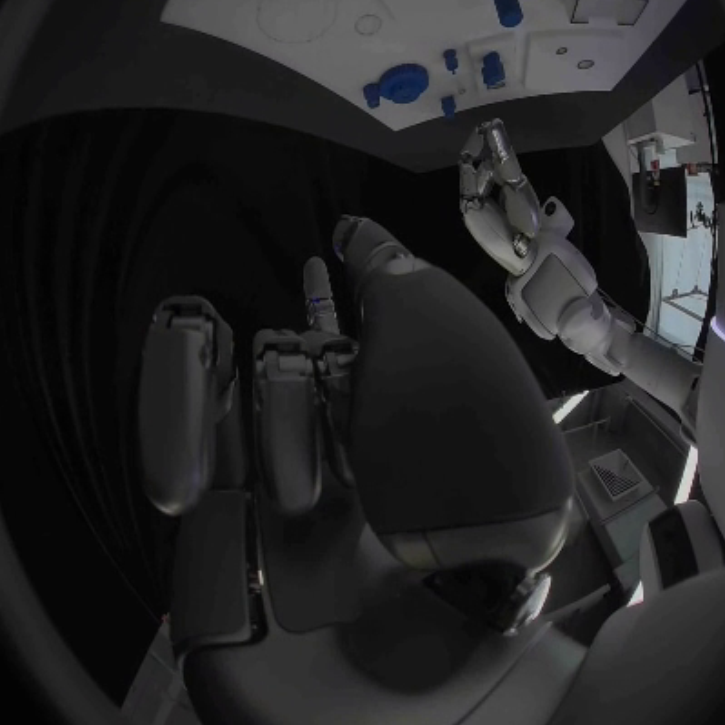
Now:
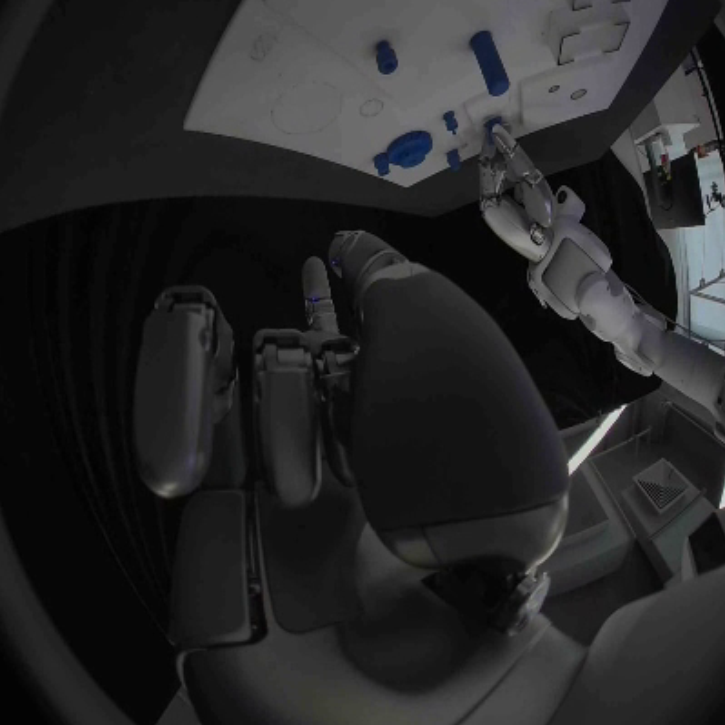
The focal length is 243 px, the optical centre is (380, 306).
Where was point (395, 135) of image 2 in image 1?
[390, 63]
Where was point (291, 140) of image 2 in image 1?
[277, 49]
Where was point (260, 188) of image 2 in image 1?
[239, 105]
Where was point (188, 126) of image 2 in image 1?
[165, 17]
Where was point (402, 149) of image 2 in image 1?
[396, 81]
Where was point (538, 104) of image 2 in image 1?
[543, 65]
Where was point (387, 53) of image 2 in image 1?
out of view
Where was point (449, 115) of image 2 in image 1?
[450, 53]
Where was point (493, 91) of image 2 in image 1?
[504, 21]
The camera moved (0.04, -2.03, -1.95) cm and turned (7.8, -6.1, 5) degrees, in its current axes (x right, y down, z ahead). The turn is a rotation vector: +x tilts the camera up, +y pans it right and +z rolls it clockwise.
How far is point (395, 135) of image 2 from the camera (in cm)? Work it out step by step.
In image 1: (390, 63)
Lens distortion: too large to triangulate
Depth ≈ 26.6 cm
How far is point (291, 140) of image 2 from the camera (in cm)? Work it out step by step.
In image 1: (277, 49)
Lens distortion: too large to triangulate
Depth ≈ 21.4 cm
